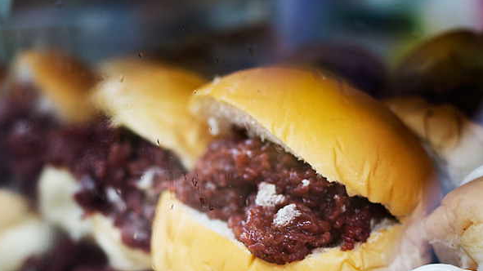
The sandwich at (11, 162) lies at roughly 24.6 centimetres from the camera.
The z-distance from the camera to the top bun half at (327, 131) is 15.6 centimetres.
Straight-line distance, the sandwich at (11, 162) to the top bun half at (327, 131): 14.3 centimetres.
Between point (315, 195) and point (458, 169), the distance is 4.2 centimetres.
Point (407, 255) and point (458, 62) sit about 6.2 centimetres from each other.
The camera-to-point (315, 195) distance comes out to 15.8 centimetres.
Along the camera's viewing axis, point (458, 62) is 17.6 centimetres out.
